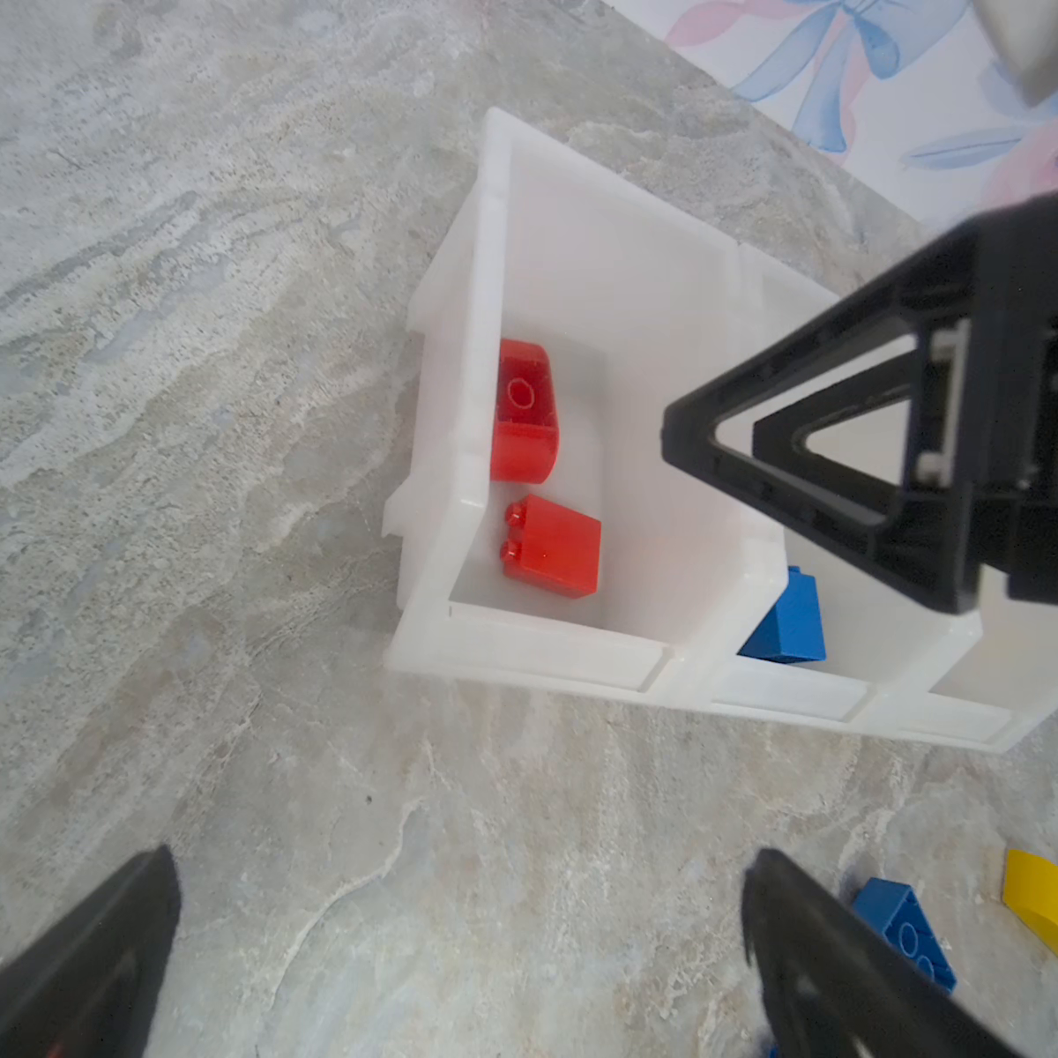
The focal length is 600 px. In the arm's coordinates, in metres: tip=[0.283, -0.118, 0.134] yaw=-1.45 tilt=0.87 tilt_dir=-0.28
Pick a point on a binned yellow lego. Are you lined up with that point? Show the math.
Binned yellow lego: pixel (1046, 897)
Going straight down, the gripper lands at: (301, 813)
Gap right in the image ≈ 0.423 m
Gap up in the image ≈ -0.060 m
Image right, in the arm's axes = (cos(yaw), sin(yaw)) = (cos(-1.45), sin(-1.45)) = (0.121, -0.993)
Image up, in the arm's axes = (-sin(yaw), cos(yaw)) = (0.993, 0.121)
Move = gap right × image right + gap up × image up = 0.423 × (0.121, -0.993) + (-0.060) × (0.993, 0.121) = (-0.008, -0.427) m
Goal = tip + move = (0.283, -0.118) + (-0.008, -0.427) = (0.275, -0.545) m
Distance to move = √((-0.008)² + (-0.427)²) = 0.427 m
Lined up (within 0.02 m)? 0.427 ≥ 0.02, so no
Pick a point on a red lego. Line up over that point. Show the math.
Red lego: pixel (552, 553)
Going straight down, the gripper lands at: (301, 813)
Gap right in the image ≈ 0.093 m
Gap up in the image ≈ 0.091 m
Image right, in the arm's axes = (cos(yaw), sin(yaw)) = (cos(-1.45), sin(-1.45)) = (0.121, -0.993)
Image up, in the arm's axes = (-sin(yaw), cos(yaw)) = (0.993, 0.121)
Move = gap right × image right + gap up × image up = 0.093 × (0.121, -0.993) + 0.091 × (0.993, 0.121) = (0.102, -0.081) m
Goal = tip + move = (0.283, -0.118) + (0.102, -0.081) = (0.385, -0.199) m
Distance to move = √(0.102² + (-0.081)²) = 0.130 m
Already lined up (within 0.02 m)? 0.130 ≥ 0.02, so no
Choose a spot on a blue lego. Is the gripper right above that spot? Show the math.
Blue lego: pixel (786, 641)
Going straight down, the gripper lands at: (301, 813)
Gap right in the image ≈ 0.206 m
Gap up in the image ≈ 0.061 m
Image right, in the arm's axes = (cos(yaw), sin(yaw)) = (cos(-1.45), sin(-1.45)) = (0.121, -0.993)
Image up, in the arm's axes = (-sin(yaw), cos(yaw)) = (0.993, 0.121)
Move = gap right × image right + gap up × image up = 0.206 × (0.121, -0.993) + 0.061 × (0.993, 0.121) = (0.085, -0.197) m
Goal = tip + move = (0.283, -0.118) + (0.085, -0.197) = (0.368, -0.315) m
Distance to move = √(0.085² + (-0.197)²) = 0.215 m
Lined up (within 0.02 m)? 0.215 ≥ 0.02, so no
